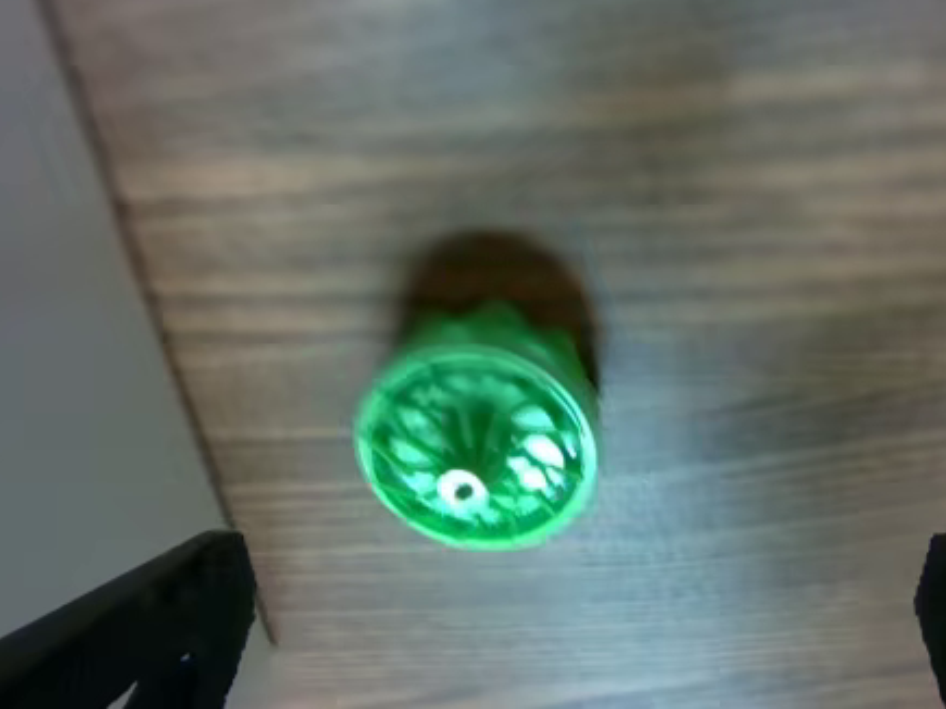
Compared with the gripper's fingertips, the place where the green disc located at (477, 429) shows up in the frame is higher.
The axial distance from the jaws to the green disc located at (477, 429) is 4.8 cm.
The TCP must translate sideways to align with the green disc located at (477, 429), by 2.0 cm left.
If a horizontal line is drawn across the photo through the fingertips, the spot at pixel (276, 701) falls below it.
